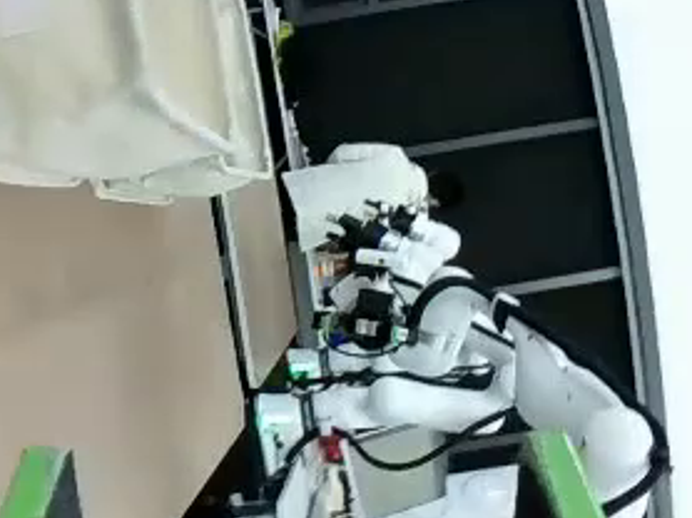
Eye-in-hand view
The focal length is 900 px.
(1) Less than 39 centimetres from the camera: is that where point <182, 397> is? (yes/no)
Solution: No
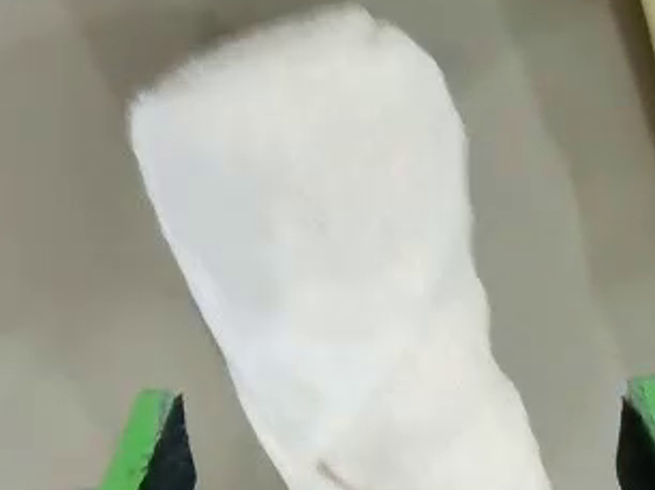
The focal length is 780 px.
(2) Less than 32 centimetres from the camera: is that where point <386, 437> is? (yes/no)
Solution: Yes
